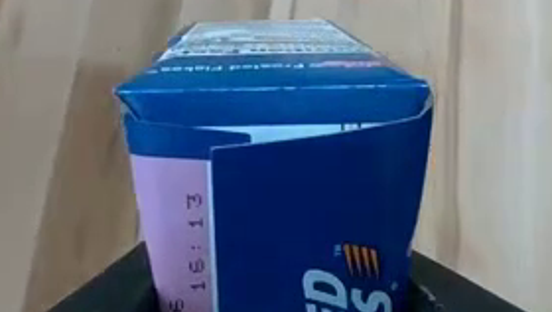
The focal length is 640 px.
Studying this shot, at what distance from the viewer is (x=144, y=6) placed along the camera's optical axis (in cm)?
31.4

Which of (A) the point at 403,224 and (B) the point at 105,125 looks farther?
(B) the point at 105,125

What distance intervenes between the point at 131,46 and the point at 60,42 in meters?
0.035

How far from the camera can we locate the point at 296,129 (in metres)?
0.081

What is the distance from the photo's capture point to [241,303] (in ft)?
0.284

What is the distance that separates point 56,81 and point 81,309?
24.4 centimetres

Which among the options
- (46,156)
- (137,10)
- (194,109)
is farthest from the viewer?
(137,10)

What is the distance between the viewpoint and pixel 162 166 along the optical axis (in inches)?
3.25

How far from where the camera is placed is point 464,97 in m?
0.315

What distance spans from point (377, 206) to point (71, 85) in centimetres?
24.5

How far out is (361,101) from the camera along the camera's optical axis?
0.081 meters

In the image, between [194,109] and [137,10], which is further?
[137,10]

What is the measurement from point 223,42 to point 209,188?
41 mm

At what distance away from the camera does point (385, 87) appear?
82 mm

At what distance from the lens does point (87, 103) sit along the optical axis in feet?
0.976

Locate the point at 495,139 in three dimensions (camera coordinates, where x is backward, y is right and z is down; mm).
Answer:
(-311, 103, -8)

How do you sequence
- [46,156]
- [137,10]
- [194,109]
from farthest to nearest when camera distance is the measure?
[137,10] → [46,156] → [194,109]

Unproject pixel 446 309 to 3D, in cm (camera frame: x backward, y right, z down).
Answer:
(-8.0, 2.1, 1.9)

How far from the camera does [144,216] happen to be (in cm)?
8.6

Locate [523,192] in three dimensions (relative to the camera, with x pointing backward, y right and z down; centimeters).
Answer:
(-30.5, 11.3, 1.7)

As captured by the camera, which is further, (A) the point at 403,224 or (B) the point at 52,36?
(B) the point at 52,36

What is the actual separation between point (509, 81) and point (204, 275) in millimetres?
269
